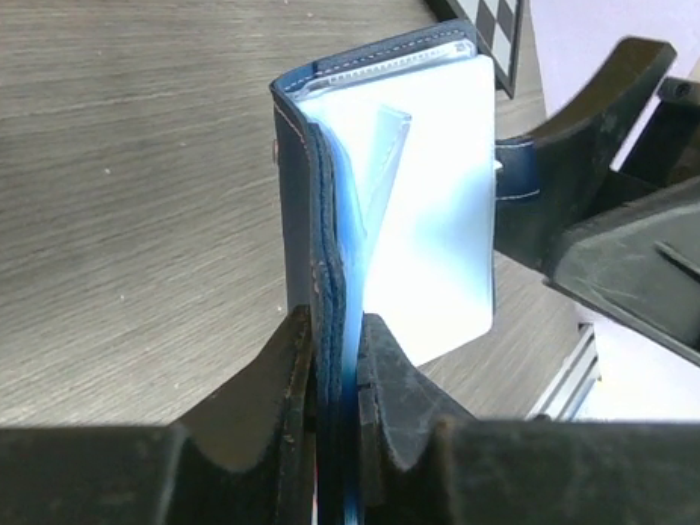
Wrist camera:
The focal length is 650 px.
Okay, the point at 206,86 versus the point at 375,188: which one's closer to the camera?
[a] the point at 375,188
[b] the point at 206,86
a
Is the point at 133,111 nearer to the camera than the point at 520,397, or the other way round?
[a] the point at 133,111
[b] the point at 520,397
a
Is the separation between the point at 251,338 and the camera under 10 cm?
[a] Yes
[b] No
b
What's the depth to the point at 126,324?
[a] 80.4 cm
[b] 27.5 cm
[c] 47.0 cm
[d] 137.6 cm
b
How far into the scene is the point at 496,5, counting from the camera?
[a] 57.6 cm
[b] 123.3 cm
a
